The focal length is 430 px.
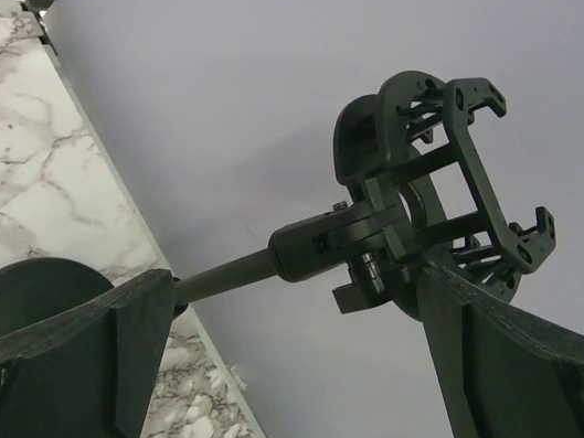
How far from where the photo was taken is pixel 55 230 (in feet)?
1.07

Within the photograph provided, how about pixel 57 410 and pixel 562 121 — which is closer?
pixel 57 410

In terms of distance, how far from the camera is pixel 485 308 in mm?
98

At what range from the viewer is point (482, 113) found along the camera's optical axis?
0.816ft

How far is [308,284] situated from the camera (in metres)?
0.36

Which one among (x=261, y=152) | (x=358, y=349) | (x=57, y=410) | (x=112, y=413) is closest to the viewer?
(x=57, y=410)

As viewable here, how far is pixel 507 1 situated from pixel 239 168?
8.59 inches

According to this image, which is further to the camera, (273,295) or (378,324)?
(273,295)

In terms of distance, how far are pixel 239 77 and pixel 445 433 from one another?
32.8 cm

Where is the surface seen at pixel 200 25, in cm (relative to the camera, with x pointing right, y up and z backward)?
(-6.8, 14.3, -32.4)

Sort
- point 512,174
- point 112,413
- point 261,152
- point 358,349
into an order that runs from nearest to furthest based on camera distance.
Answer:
point 112,413 → point 512,174 → point 261,152 → point 358,349

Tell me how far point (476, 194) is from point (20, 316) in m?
0.28

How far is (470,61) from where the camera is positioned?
242 mm

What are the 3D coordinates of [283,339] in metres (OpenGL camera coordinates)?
(-0.008, -0.111, -0.402)

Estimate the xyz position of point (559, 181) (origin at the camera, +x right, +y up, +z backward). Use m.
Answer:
(0.154, 0.022, -0.241)

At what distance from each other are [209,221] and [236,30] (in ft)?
0.54

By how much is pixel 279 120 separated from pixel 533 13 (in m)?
0.17

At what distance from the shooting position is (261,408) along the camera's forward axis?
0.42m

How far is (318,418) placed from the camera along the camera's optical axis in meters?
0.42

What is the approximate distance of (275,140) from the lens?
1.076 ft

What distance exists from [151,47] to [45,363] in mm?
328

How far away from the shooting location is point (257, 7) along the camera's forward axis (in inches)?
11.62
